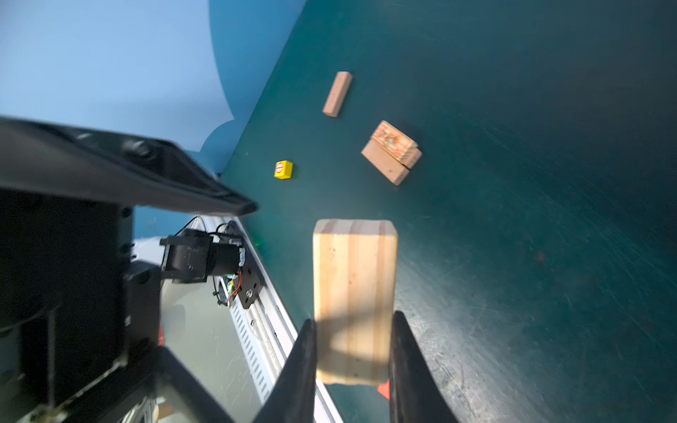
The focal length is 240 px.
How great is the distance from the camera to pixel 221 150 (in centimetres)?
68.8

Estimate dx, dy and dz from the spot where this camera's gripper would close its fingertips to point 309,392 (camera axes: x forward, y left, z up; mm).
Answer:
(-32, 7, 2)

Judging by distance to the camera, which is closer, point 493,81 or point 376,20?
point 493,81

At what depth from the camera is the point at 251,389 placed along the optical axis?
40.9 cm

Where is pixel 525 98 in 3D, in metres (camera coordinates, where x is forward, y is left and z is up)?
(0.254, -0.198, 0.096)

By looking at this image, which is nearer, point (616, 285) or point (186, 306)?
point (616, 285)

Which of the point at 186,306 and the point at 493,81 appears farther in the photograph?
the point at 186,306

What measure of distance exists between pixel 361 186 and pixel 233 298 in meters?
0.361

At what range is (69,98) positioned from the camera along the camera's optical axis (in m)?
0.490

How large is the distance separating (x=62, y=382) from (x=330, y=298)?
5.16 inches

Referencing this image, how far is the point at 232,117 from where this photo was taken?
26.13 inches

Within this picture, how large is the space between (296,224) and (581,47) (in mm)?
424

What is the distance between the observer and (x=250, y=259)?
49.1 cm

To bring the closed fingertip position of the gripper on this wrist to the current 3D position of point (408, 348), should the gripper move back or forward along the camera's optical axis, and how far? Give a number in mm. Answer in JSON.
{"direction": "back", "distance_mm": 25}

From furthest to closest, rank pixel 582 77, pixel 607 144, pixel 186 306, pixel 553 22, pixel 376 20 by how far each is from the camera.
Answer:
pixel 186 306 → pixel 376 20 → pixel 553 22 → pixel 582 77 → pixel 607 144

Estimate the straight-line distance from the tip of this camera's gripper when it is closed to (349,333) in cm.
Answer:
1.1

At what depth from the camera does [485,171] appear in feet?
0.862

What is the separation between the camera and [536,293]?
215 mm

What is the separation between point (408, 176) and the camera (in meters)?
0.320

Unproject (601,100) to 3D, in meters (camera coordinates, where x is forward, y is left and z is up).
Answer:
(0.216, -0.238, 0.079)

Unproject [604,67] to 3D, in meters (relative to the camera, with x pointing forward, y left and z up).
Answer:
(0.219, -0.246, 0.110)

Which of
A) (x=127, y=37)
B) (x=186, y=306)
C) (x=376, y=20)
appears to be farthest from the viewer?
(x=186, y=306)

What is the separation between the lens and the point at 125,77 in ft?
1.689

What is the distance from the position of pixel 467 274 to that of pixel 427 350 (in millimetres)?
90

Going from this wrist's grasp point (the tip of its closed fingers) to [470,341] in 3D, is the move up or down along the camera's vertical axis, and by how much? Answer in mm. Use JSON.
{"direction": "down", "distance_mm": 88}

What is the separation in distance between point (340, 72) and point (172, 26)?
40.0cm

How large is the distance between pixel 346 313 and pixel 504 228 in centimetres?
22.6
